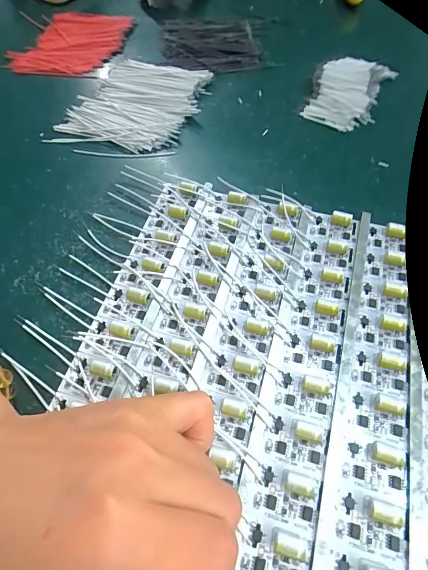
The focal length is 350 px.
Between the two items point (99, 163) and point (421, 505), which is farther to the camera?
point (99, 163)

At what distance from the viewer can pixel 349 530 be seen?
0.483 feet

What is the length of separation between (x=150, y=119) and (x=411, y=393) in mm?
270

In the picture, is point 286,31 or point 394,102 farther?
point 286,31

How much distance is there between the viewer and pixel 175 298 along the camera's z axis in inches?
8.20

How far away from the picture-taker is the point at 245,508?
0.152 m

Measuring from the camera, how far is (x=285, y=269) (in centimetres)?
21.4

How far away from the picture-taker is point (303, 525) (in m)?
0.149

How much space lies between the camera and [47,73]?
350 millimetres

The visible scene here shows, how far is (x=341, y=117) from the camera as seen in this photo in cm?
29.4

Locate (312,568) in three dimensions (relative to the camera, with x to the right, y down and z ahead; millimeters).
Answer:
(39, 113, 141)

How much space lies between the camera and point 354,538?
0.146 metres

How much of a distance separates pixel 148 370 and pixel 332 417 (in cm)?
9.5

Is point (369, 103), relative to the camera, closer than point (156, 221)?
No

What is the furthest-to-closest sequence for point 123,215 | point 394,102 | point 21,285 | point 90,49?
point 90,49
point 394,102
point 123,215
point 21,285

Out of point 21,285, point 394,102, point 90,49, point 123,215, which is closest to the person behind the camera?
point 21,285

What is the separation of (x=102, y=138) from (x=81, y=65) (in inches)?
4.90

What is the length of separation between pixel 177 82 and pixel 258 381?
27.1cm

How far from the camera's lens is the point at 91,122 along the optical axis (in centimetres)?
29.4

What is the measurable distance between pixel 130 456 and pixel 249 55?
14.50 inches

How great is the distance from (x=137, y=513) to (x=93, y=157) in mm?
257

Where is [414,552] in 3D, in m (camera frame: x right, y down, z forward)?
(0.081, 0.109, 0.143)

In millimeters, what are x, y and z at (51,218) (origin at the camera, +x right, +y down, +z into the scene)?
(-113, -46, 246)
